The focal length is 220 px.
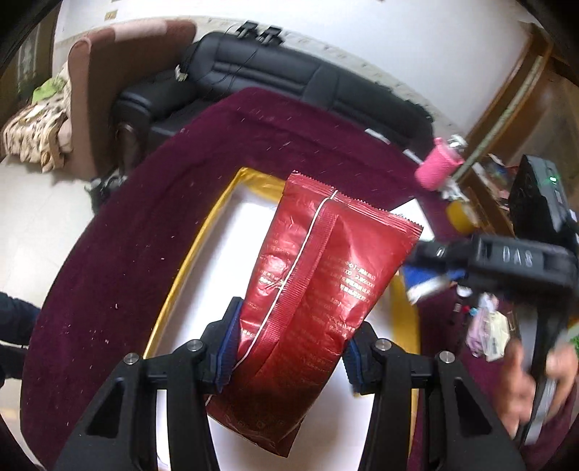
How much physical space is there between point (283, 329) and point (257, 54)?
4.876 feet

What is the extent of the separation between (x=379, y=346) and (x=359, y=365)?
1.1cm

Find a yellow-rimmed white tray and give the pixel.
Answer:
(217, 221)

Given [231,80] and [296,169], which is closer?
[296,169]

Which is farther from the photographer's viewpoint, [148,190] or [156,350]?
[148,190]

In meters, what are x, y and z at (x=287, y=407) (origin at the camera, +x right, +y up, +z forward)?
(-0.001, -0.075, 0.082)

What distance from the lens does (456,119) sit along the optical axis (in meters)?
1.25

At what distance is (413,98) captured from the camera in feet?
4.04

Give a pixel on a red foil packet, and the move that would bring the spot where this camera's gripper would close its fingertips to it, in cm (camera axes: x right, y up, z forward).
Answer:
(318, 290), offset (1.2, 1.6, -4.2)

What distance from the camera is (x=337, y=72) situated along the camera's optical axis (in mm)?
1077

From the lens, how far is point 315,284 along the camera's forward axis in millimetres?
89

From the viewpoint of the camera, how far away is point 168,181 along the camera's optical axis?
0.23 meters

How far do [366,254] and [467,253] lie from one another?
3.67 inches

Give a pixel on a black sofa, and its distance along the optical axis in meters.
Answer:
[275, 76], 1.076 meters

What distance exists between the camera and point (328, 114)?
56.7 cm

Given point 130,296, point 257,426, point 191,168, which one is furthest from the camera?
point 191,168

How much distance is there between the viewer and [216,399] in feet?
0.27

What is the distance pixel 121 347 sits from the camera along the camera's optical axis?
12.6 centimetres

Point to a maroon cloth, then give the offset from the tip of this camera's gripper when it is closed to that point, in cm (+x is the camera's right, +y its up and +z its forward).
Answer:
(152,225), offset (-13.9, 5.4, 6.5)

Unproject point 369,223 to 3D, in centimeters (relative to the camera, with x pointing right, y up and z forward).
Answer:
(3.3, 0.8, 8.8)

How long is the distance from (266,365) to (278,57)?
1492 mm
